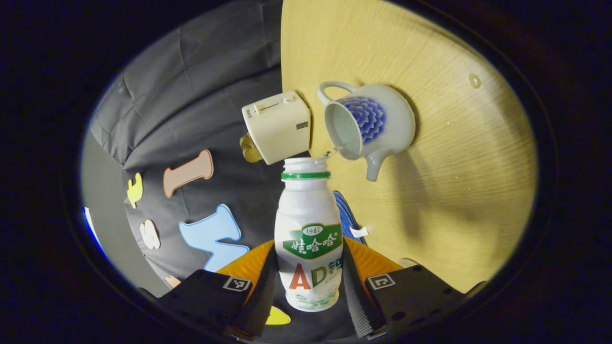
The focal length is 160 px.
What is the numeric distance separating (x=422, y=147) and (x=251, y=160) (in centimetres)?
47.5

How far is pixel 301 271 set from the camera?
9.4 centimetres

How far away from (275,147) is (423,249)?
441 mm

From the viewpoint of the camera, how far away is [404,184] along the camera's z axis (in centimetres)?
16.3

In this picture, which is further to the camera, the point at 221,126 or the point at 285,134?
the point at 221,126

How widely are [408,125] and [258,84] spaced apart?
578mm

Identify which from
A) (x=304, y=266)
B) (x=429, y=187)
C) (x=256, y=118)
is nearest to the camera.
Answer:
(x=304, y=266)

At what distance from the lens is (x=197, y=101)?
0.47 metres

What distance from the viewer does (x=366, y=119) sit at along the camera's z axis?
9.3 centimetres

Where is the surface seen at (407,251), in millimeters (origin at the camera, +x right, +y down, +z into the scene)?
(175, 150, 189)

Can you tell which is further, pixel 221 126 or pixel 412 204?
pixel 221 126

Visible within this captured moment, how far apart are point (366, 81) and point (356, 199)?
0.939 ft

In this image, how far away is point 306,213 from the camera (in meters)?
0.10

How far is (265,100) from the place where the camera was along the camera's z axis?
34.3cm

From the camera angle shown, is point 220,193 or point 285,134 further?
point 220,193

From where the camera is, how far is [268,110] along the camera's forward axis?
1.103ft

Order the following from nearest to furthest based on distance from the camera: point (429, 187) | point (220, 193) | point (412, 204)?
1. point (429, 187)
2. point (412, 204)
3. point (220, 193)

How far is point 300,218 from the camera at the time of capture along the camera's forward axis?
99mm

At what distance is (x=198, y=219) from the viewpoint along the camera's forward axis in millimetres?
509

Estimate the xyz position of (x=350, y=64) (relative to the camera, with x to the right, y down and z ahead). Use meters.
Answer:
(0.053, -0.152, 0.131)

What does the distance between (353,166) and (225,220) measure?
508mm

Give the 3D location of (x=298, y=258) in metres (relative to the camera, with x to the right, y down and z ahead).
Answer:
(-0.006, 0.068, 0.095)

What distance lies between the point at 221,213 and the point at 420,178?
0.62 m
